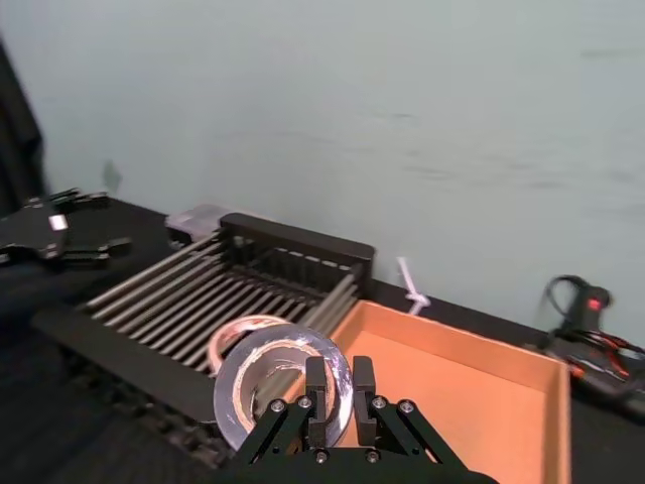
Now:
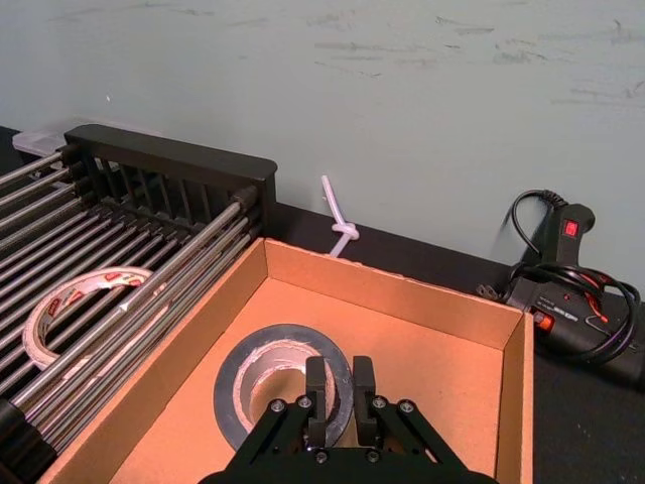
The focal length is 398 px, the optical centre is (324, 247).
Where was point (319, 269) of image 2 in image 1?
[404, 325]
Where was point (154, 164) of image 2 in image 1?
[286, 244]
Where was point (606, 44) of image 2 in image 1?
[608, 181]
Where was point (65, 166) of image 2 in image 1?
[215, 242]
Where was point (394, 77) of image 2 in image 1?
[459, 192]
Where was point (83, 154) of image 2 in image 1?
[229, 234]
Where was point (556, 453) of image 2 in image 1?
[588, 464]
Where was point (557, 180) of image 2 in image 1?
[583, 269]
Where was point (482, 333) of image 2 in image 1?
[528, 378]
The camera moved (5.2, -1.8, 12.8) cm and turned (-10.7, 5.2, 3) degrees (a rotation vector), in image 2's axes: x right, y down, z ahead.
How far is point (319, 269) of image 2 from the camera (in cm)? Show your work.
Same point in image 1: (404, 325)
Lens distortion: small
With the camera's turn undone = (404, 325) rotated by (10.7, -5.2, -3) degrees = (368, 246)
Parallax in x = 368 - 319 = 49 px
Pixels from centre = 368 - 324 = 44 px
Depth = (focal length * move right - pixels from centre * move ahead) / parallax = (398 * 5.2 - 44 * 12.8) / 49 = (2069.6 - 563.2) / 49 = 1506.4 / 49 = 30.7 cm
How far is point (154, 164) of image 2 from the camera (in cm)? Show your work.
Same point in image 1: (286, 244)
Lens distortion: small
With the camera's turn undone = (286, 244) rotated by (10.7, -5.2, -3) degrees = (246, 171)
Parallax in x = 246 - 154 = 92 px
Pixels from centre = 246 - 324 = -78 px
Depth = (focal length * move right - pixels from centre * move ahead) / parallax = (398 * 5.2 - (-78) * 12.8) / 92 = (2069.6 - (-998.4)) / 92 = 3068 / 92 = 33.3 cm
